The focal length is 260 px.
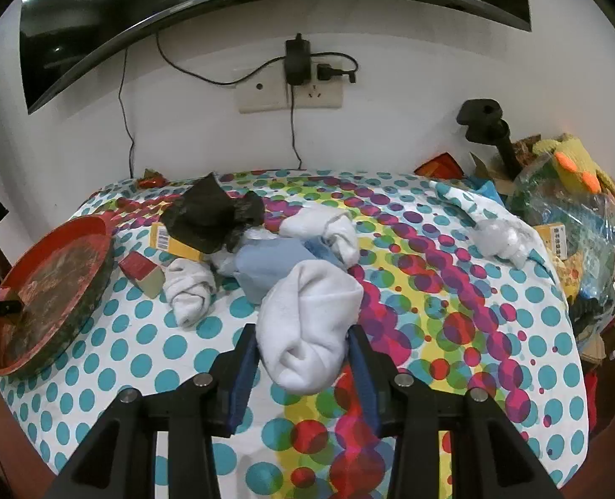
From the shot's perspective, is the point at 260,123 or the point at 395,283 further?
the point at 260,123

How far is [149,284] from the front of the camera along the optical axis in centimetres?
23.0

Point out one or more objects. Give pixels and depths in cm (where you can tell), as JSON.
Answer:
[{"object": "black stand", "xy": [486, 127], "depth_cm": 29.6}, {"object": "yellow box", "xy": [172, 244]}, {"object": "rolled white sock", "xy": [311, 328], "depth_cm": 9.8}, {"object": "plush toy", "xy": [572, 168]}, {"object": "light-blue cloth", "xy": [271, 265], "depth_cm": 20.5}, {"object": "black bag", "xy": [212, 216], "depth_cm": 19.9}]

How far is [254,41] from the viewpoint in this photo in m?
0.301

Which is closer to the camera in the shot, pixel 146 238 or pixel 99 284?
pixel 99 284

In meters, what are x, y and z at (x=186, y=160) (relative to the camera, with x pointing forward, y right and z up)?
(0.451, -0.238, 0.179)

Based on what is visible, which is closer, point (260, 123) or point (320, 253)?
point (320, 253)

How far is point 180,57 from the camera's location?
314 mm

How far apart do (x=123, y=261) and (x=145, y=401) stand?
0.245 meters

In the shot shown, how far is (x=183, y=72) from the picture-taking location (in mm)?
334

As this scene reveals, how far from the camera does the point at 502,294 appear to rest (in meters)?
0.212

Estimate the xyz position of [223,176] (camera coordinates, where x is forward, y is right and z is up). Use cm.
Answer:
(45.3, -15.6, 13.9)

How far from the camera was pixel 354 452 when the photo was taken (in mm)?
127

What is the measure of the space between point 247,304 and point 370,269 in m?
0.124

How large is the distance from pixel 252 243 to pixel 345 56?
320mm

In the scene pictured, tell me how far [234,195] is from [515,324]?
41.3cm

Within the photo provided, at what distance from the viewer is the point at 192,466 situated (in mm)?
38

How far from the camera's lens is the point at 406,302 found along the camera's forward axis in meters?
0.219
